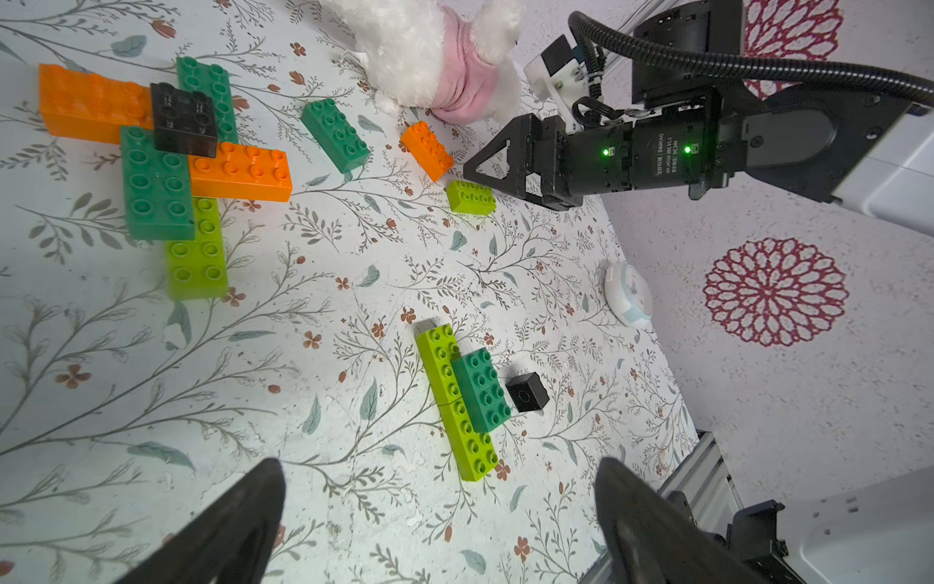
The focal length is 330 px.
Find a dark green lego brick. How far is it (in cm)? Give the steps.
Position in the image: (157, 183)
Edge pixels: (154, 134), (161, 239)
Size in pixels = √((161 - 154)² + (239 - 134)²) = 105 px
Physical size ≈ 6.3 cm
Depth = focal length × physical size / size in pixels = 330 × 6.3 / 105 = 19.8 cm
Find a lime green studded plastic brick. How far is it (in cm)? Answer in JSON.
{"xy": [472, 199], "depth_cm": 41.3}
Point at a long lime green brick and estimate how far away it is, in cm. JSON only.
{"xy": [472, 445], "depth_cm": 28.6}
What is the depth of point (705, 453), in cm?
57.5
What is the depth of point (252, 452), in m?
0.214
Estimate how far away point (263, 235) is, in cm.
26.6
